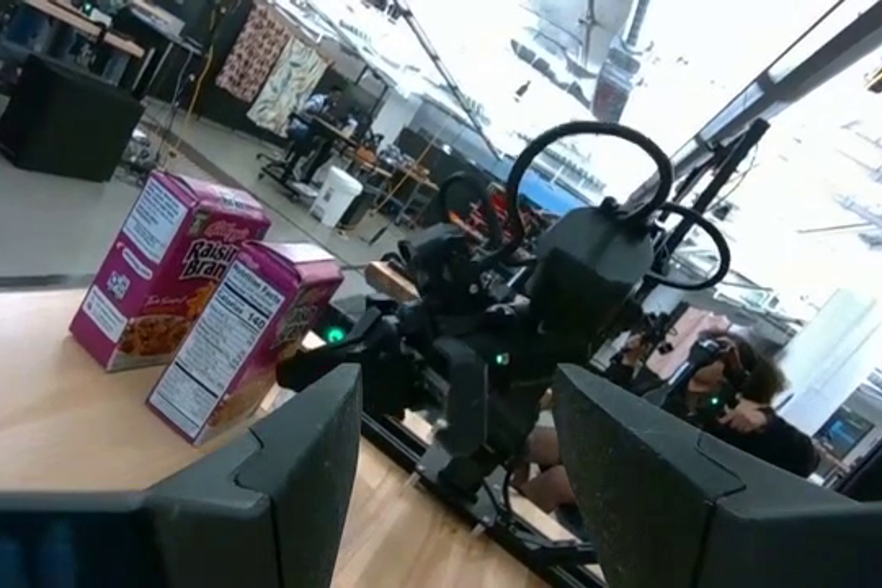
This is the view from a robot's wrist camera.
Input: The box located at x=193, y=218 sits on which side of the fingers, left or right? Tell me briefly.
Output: Left, no doubt.
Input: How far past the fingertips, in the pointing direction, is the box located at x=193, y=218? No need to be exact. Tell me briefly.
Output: Around 20 cm forward.
